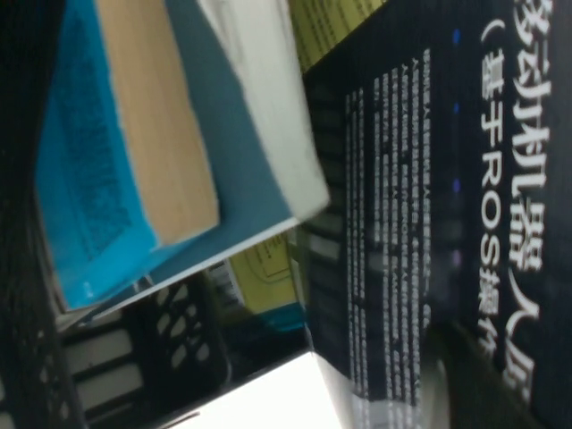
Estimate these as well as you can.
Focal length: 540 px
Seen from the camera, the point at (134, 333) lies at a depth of 0.380 meters.
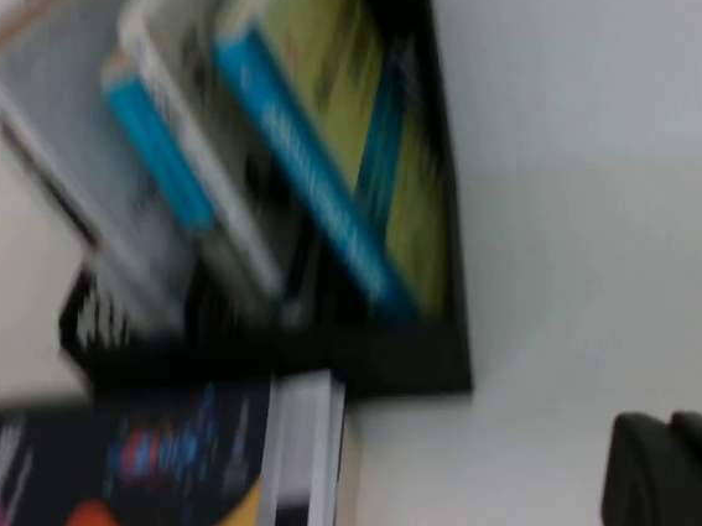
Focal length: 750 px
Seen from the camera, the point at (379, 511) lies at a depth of 0.446 meters.
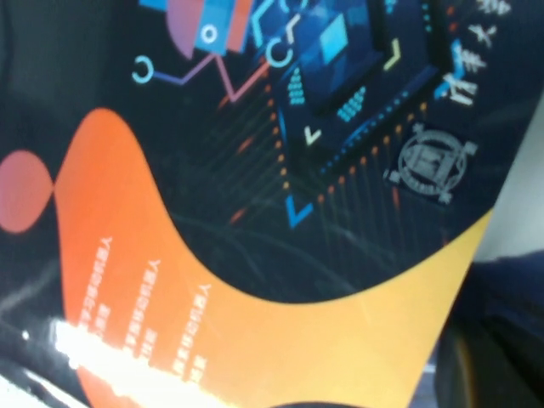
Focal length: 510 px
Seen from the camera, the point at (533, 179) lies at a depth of 0.117 meters.
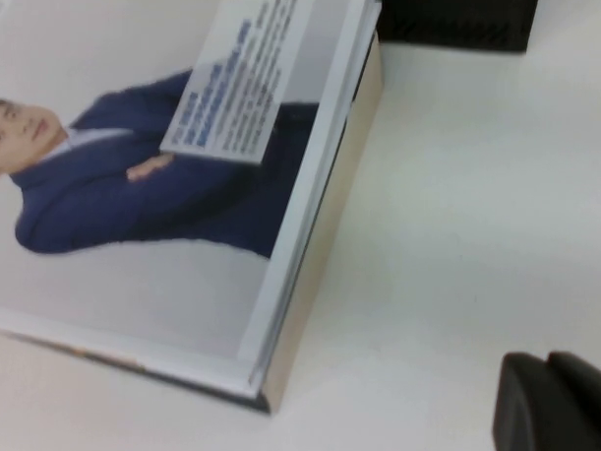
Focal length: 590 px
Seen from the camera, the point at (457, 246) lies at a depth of 0.285 meters.
